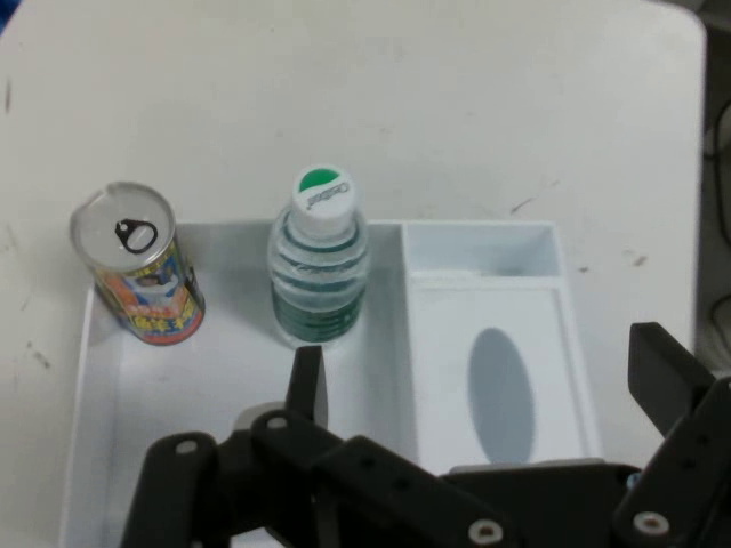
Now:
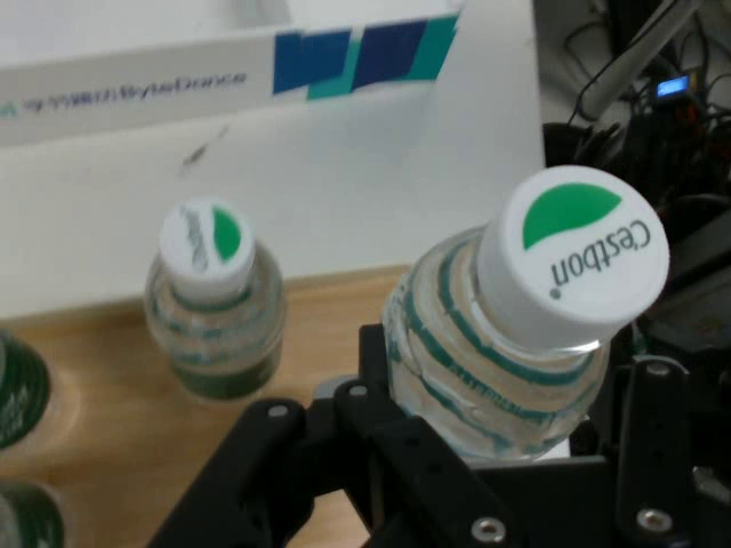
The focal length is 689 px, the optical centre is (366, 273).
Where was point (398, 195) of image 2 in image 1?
out of view
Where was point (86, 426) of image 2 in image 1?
out of view
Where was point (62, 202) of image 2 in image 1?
out of view
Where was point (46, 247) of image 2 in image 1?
out of view
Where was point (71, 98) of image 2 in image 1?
out of view
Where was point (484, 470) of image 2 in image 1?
on the gripper
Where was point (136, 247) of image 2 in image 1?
out of view
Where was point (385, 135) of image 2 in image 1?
out of view
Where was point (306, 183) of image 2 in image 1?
out of view
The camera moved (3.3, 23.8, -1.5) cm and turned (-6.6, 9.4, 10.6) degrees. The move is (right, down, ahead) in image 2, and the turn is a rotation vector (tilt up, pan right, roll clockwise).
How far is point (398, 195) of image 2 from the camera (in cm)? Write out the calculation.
In image 1: out of view, so can't triangulate
Depth ~ 48.9 cm
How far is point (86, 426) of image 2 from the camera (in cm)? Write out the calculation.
In image 1: out of view, so can't triangulate
Depth ~ 40.4 cm
